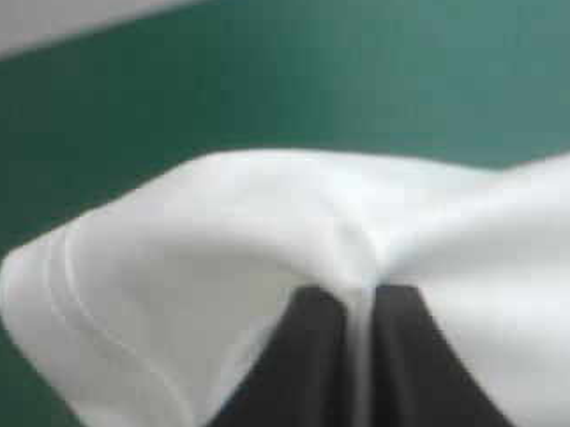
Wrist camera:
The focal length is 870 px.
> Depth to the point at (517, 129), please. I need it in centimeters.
The estimated depth of the point at (517, 129) from the camera is 52.2 cm.
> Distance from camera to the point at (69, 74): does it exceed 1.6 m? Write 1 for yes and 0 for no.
0
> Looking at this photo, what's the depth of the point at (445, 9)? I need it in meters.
The point at (445, 9) sits 0.587 m from the camera.
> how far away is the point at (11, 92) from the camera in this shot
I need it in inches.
The point at (11, 92) has a depth from the camera of 25.7 in.
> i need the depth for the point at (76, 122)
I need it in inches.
Seen from the camera, the point at (76, 122) lies at a depth of 24.4 in.
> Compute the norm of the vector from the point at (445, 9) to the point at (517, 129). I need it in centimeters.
Straight-line distance, the point at (445, 9) to the point at (517, 129): 11.5 cm.
